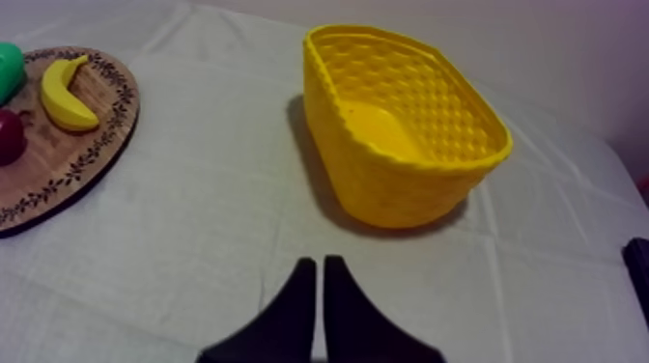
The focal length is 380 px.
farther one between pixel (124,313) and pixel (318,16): Pixel (318,16)
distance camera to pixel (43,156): 11.5 inches
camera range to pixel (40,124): 12.4 inches
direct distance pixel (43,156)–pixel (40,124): 2.2 inches
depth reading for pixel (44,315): 7.9 inches
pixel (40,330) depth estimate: 7.6 inches
